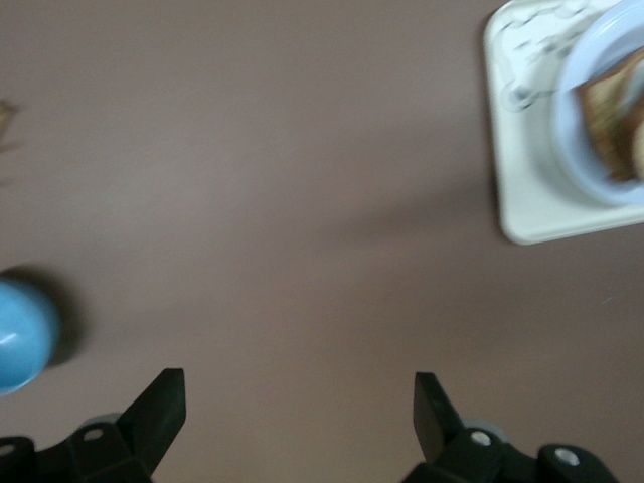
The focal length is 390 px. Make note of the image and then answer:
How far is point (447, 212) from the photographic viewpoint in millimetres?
466

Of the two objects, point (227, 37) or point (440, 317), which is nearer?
point (227, 37)

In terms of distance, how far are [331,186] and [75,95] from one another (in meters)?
0.299

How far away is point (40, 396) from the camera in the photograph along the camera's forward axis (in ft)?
1.648

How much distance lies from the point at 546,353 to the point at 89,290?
1.932 ft

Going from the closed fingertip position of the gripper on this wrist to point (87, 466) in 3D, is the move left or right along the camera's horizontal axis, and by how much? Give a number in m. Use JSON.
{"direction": "left", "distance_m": 0.046}

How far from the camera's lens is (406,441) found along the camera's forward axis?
53.3 cm

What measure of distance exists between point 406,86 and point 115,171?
34.4 cm

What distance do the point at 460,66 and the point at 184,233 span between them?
368 millimetres

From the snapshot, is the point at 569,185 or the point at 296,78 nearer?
the point at 296,78

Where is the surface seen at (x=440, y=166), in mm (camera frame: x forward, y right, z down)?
(454, 134, -93)

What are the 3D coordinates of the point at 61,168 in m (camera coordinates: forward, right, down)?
(0.442, -0.301, -0.089)

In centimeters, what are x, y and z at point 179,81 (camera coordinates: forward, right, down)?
(42.5, -16.0, -18.1)

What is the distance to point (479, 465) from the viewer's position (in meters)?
0.095

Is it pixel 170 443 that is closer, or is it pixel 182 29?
pixel 170 443

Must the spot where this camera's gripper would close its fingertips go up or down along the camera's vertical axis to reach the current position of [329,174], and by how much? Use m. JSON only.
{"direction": "up", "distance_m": 0.145}

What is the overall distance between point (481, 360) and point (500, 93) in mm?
331

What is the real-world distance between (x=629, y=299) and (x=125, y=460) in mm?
598

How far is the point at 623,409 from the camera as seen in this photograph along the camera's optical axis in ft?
1.746

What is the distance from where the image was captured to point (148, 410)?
0.120m

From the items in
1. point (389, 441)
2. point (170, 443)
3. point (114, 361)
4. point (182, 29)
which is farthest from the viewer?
point (389, 441)

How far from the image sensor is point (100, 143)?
1.434 feet

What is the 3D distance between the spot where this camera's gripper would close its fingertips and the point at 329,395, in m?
0.376

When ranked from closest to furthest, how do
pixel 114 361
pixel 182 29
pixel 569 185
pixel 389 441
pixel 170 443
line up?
1. pixel 170 443
2. pixel 182 29
3. pixel 569 185
4. pixel 114 361
5. pixel 389 441

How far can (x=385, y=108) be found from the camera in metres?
0.438

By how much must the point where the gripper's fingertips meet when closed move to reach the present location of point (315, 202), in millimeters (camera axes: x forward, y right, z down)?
(295, -1, -113)

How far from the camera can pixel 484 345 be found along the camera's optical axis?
0.506 metres
